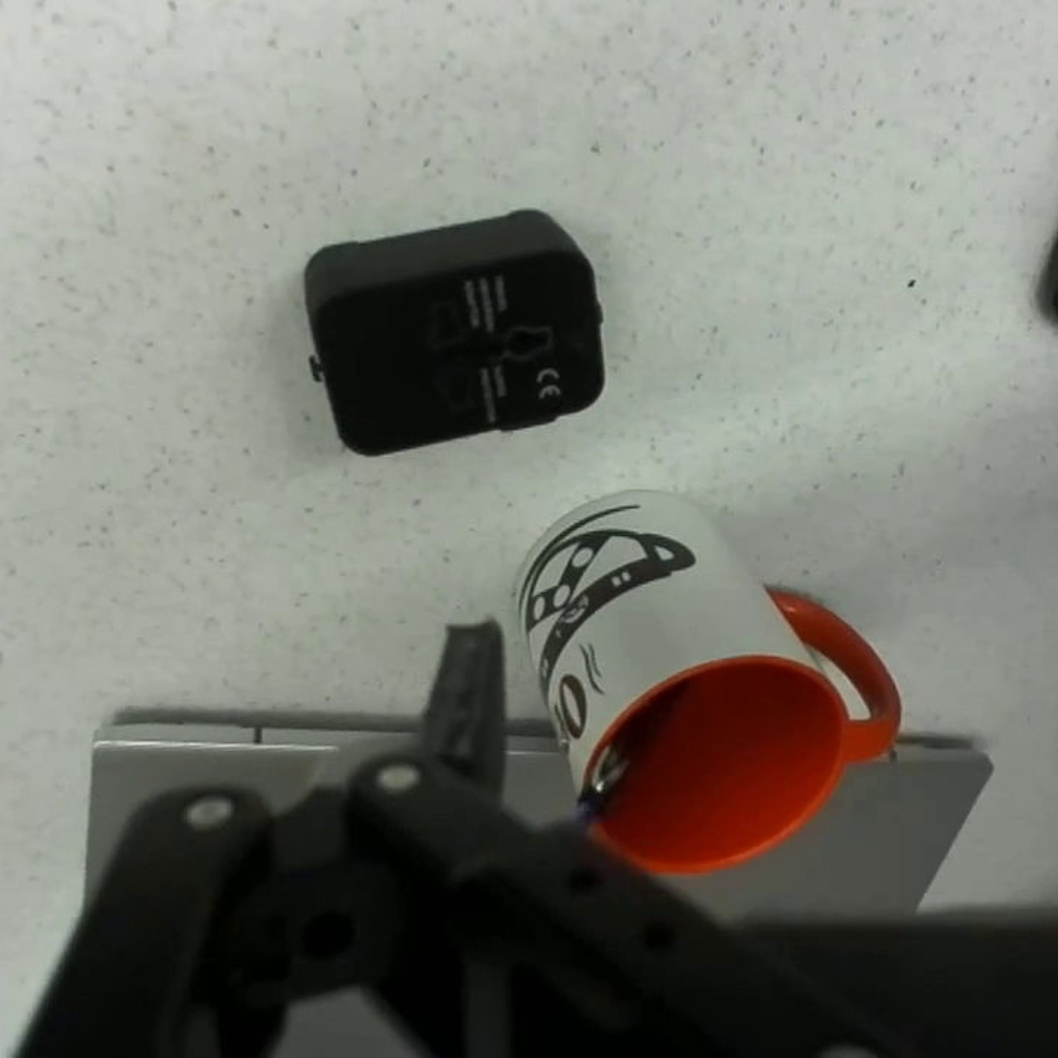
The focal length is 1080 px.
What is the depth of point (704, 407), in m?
0.360
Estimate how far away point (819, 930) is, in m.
0.093
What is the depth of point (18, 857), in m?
0.383
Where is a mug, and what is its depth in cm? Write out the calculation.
Position in the image: (770, 739)
Edge pixels: (551, 529), (803, 820)
Size in the image = sqrt((803 - 551)**2 + (820 - 529)**2) = 385 px
True size ~ 12.3 cm
Distance = focal length * true size / size in the image = 1080 * 12.3 / 385 = 34.5 cm
